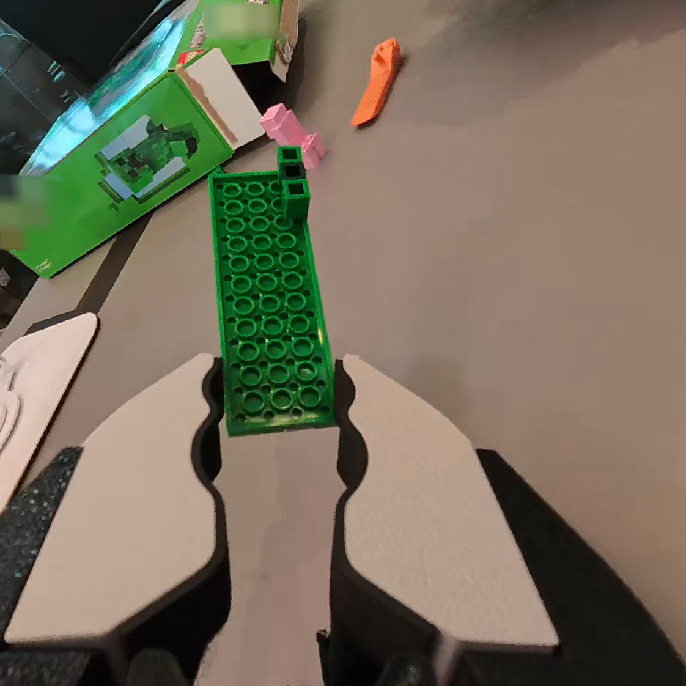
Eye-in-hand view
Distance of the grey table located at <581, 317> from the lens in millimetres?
173

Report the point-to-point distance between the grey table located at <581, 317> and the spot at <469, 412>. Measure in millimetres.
46

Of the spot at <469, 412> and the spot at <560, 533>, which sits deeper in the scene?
spot at <469, 412>

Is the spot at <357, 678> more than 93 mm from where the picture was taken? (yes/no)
Yes.

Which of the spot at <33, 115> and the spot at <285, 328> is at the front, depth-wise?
spot at <285, 328>

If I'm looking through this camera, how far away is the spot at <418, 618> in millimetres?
63

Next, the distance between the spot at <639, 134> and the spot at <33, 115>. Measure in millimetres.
3816

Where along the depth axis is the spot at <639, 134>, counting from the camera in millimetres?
210

